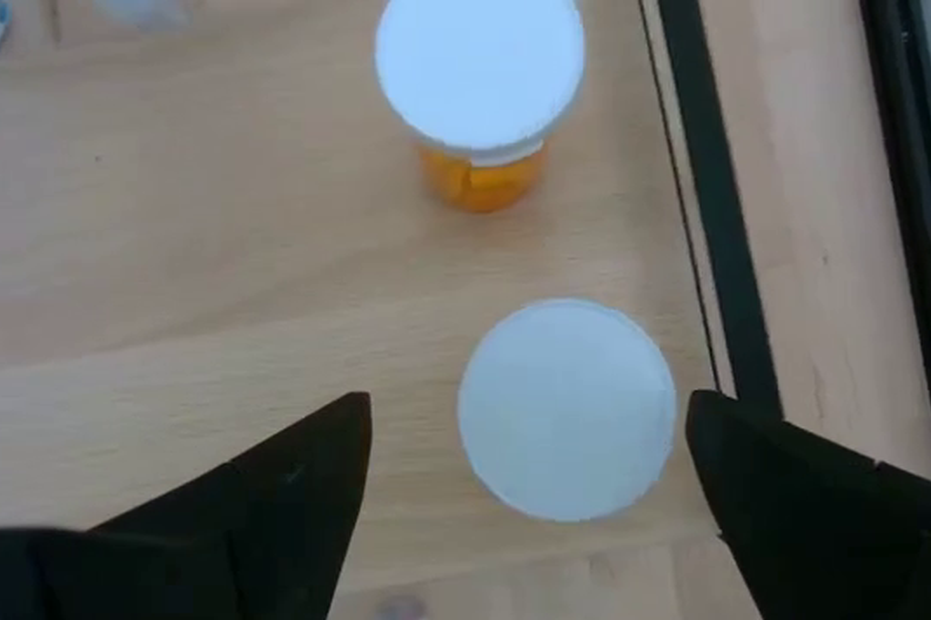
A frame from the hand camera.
What width must the gripper clear to close on the white cap at (566, 406), in inches? Answer: approximately 1.8 inches
Distance of the white cap at (566, 406) from the lens, in inches? Answer: approximately 4.4 inches
